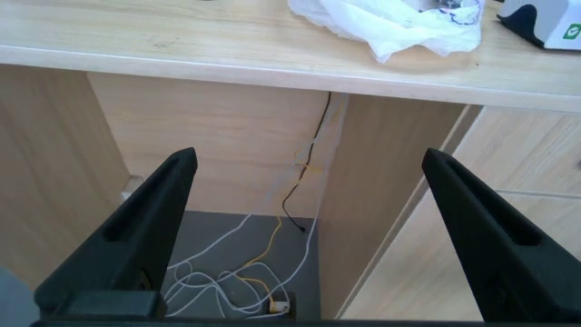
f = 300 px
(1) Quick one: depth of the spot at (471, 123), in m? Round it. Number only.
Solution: 0.34
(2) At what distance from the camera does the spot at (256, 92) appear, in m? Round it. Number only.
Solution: 0.85
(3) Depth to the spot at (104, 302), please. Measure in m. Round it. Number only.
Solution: 0.06
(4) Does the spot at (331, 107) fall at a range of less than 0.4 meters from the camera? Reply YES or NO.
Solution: NO.
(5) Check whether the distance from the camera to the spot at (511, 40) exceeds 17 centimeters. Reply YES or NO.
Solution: YES.
